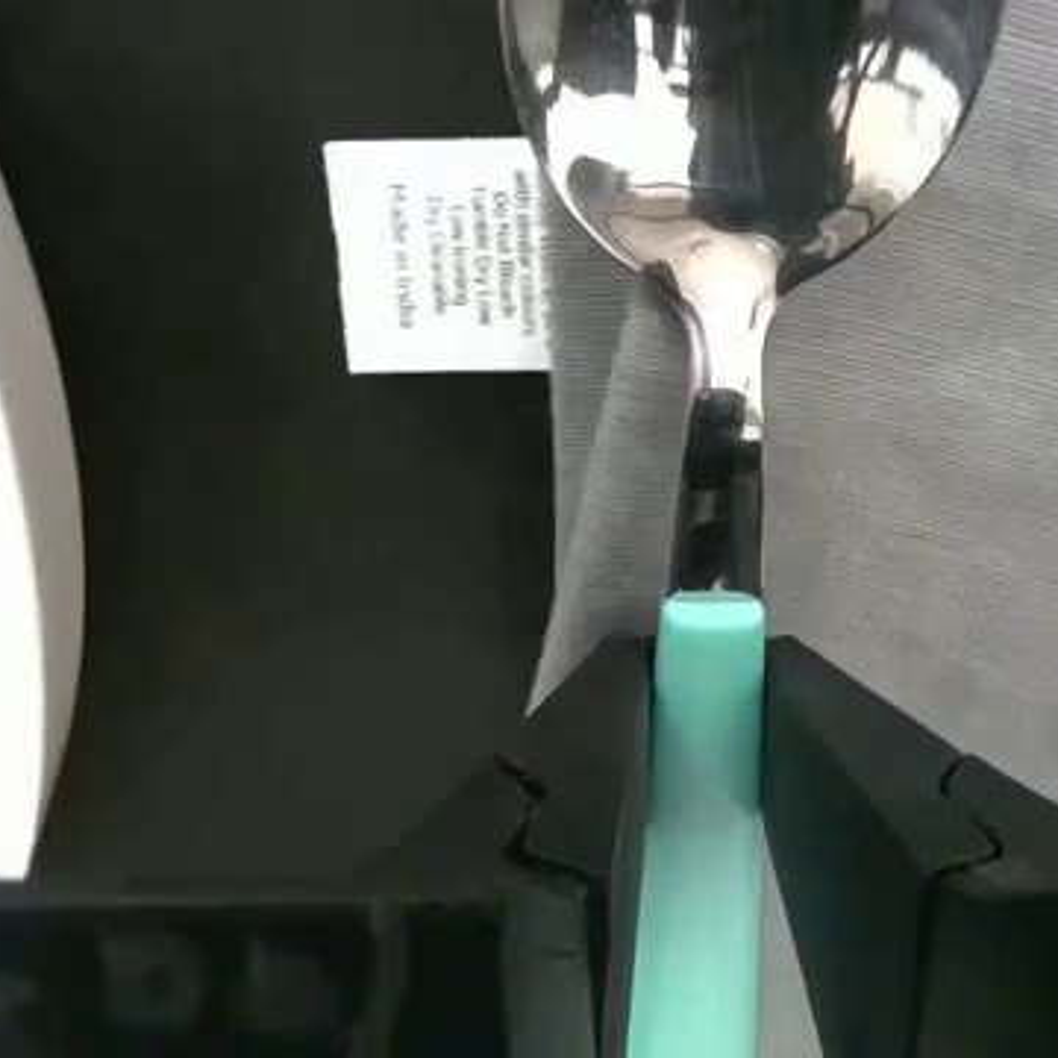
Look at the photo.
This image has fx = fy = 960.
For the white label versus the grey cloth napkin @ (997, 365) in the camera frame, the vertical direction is up.
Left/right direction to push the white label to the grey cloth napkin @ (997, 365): right.
